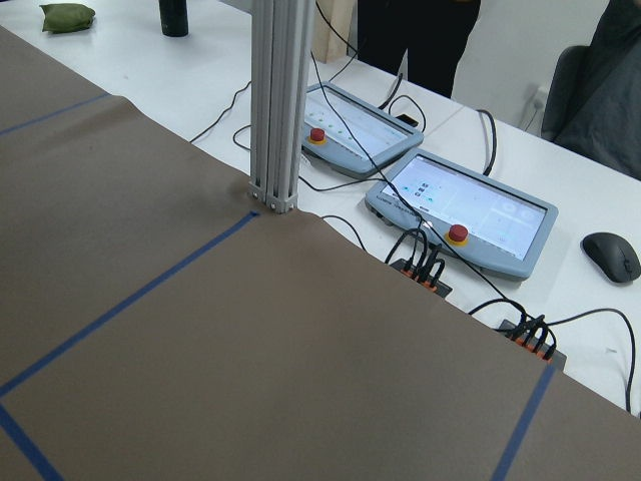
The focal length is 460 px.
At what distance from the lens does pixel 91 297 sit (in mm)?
510

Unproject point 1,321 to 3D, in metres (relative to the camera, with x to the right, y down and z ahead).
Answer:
(-0.330, 0.085, 0.476)

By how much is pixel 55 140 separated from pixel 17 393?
16.65 inches

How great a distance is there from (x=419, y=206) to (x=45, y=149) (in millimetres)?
597

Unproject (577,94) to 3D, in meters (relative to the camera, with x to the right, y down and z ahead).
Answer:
(0.681, -0.384, 1.230)

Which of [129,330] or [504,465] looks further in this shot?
[129,330]

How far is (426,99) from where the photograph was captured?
1.16 metres

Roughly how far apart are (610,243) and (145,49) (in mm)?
1133

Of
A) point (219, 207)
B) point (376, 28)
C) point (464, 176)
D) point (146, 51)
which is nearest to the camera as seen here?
point (219, 207)

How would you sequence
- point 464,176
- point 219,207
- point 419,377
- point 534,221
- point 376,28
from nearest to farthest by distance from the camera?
point 419,377
point 219,207
point 534,221
point 464,176
point 376,28

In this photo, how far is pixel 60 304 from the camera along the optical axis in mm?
499

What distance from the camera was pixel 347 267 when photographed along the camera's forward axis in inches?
23.00

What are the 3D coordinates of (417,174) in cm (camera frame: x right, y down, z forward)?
(18.0, -12.1, 87.4)

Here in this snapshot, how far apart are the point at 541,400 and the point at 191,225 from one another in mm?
457

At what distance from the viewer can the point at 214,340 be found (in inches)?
19.26

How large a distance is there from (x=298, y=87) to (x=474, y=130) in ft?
2.23

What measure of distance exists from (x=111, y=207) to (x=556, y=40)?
210.3 cm

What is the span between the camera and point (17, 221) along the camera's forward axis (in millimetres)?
577

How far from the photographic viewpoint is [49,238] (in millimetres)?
562

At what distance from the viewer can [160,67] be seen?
112.2 centimetres

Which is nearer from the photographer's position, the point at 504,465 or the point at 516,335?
the point at 504,465

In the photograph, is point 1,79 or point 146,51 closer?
point 1,79

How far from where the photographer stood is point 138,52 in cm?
116.9
